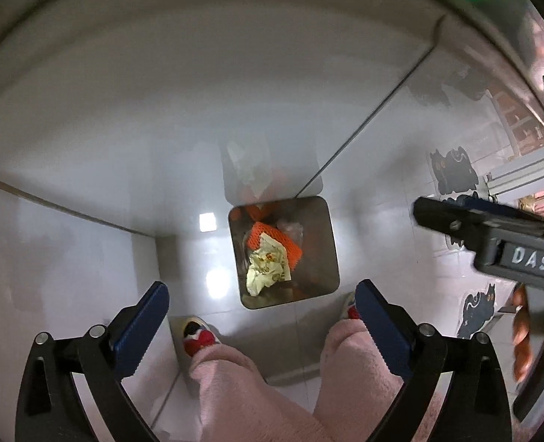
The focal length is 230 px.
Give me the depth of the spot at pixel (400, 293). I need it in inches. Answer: The camera is 32.2 in from the spot at pixel (400, 293).
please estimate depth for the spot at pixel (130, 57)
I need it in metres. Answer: That's 0.071 m.
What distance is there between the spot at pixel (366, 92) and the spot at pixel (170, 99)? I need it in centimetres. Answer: Just about 12.9 cm.
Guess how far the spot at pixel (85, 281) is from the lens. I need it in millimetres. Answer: Approximately 260 mm.
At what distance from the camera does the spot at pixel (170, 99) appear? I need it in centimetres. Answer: I'd estimate 11.1 cm.
